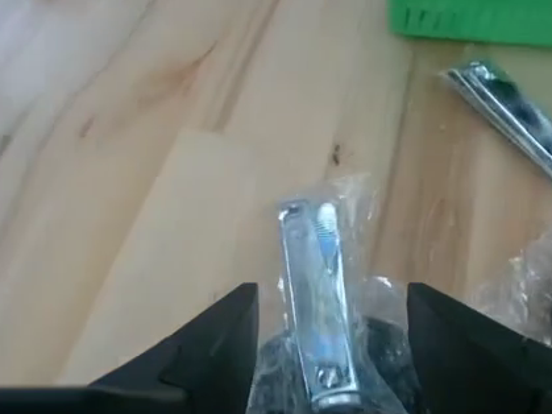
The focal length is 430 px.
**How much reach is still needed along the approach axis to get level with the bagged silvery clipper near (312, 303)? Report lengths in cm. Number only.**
2.9

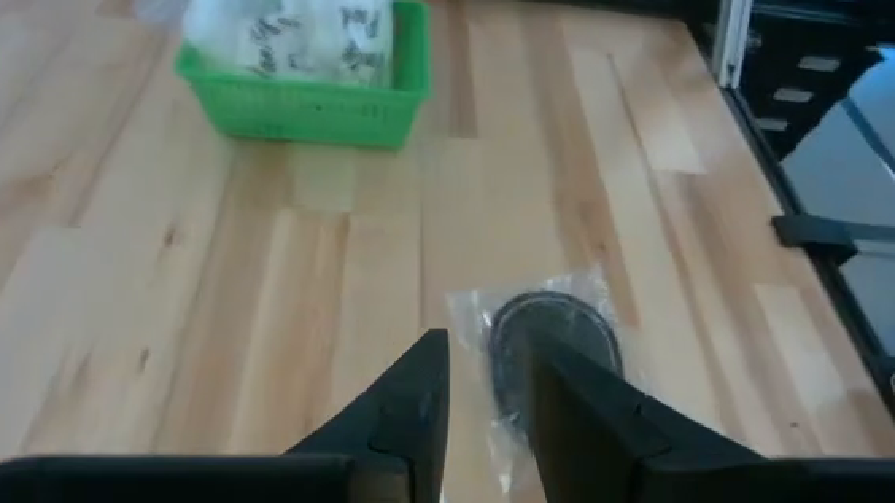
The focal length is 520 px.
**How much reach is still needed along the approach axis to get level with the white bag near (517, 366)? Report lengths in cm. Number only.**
14.7

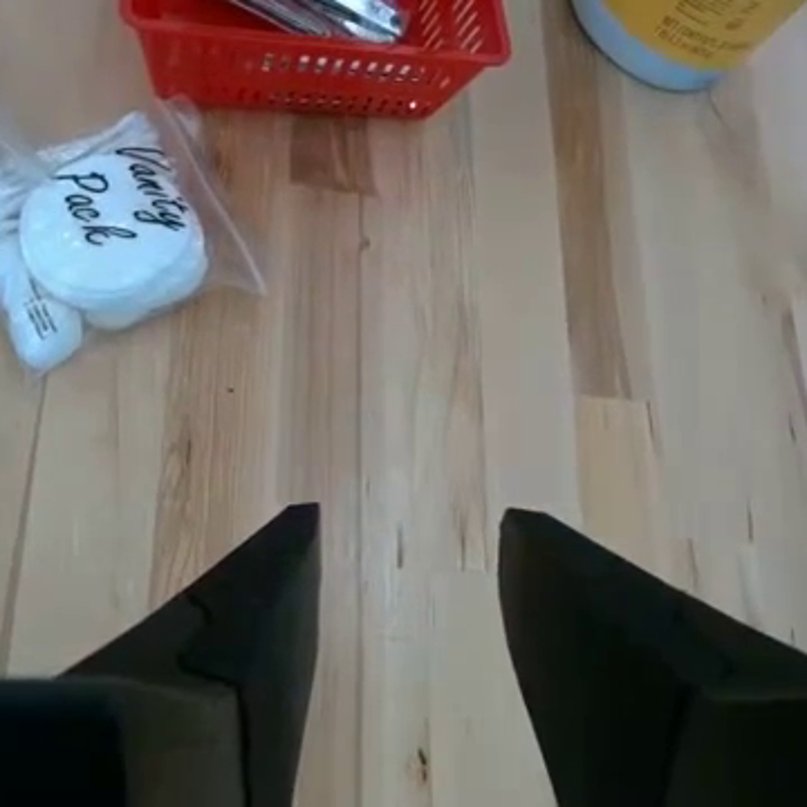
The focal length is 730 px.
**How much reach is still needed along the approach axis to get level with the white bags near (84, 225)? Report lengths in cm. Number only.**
17.1

